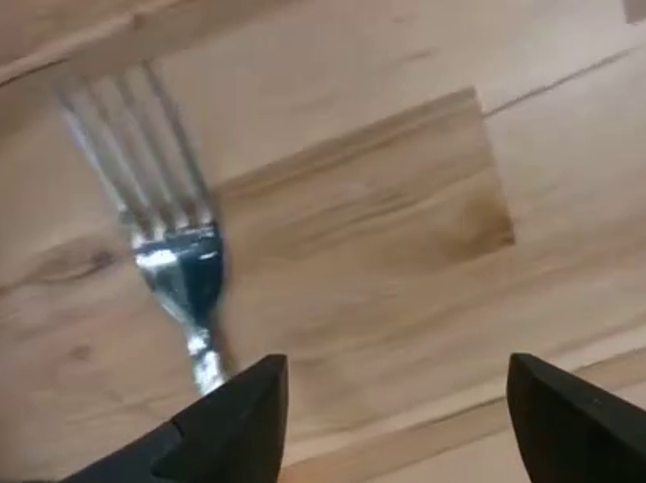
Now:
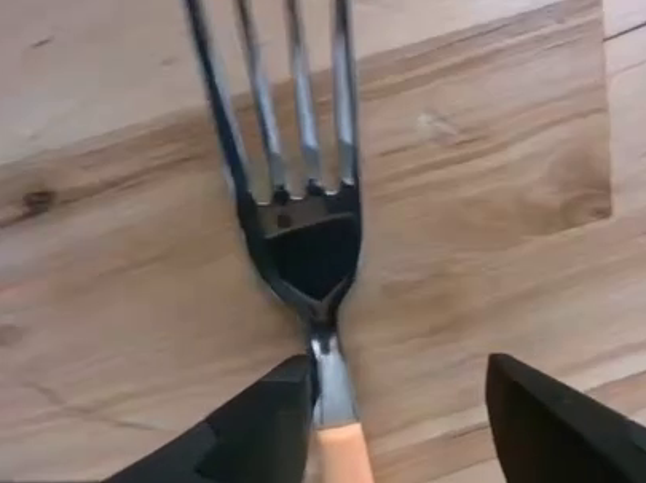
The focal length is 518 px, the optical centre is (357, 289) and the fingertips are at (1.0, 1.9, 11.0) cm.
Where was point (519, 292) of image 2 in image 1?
[451, 306]
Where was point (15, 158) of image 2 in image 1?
[88, 232]
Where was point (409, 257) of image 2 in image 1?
[357, 284]
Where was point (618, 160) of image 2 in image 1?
[513, 201]
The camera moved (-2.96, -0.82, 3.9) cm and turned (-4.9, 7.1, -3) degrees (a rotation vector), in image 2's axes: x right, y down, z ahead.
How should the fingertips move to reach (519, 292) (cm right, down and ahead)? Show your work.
Same point in image 1: (451, 306)
Lens distortion: small
With the camera's turn undone = (451, 306) rotated by (4.9, -7.1, 3) degrees = (386, 265)
Parallax in x = 386 - 519 = -133 px
Pixels from centre = 386 - 357 = 29 px
Depth = (focal length × move right - pixels from centre × move ahead) / parallax = (518 × (-2.96) - 29 × 3.9) / (-133) = (-1533.28 - 113.1) / (-133) = -1646.38 / (-133) = 12.4 cm
Right of the camera = (x - centre x) × depth / focal length = (519 - 357) × 12.4 / 518 = 3.9 cm
Down from the camera = (y - centre y) × depth / focal length = (292 - 289) × 12.4 / 518 = 0.1 cm
Offset = (right, down, depth) - fingertips = (3.9, 0.1, 12.4) - (1.0, 1.9, 11.0) = (2.9, -1.8, 1.4) cm
Would closing now pinch that exact spot? no
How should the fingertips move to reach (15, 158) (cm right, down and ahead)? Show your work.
Same point in image 1: (88, 232)
Lens distortion: small, but there's too little parallax to triangulate reliably
Depth by eye ≈ 9.2 cm
Right of the camera = (x - centre x) × depth / focal length = (15 - 357) × 9.2 / 518 = -6.1 cm
Down from the camera = (y - centre y) × depth / focal length = (158 - 289) × 9.2 / 518 = -2.3 cm
Offset = (right, down, depth) - fingertips = (-6.1, -2.3, 9.2) - (1.0, 1.9, 11.0) = (-7.1, -4.2, -1.8) cm
Would closing now pinch that exact spot? no
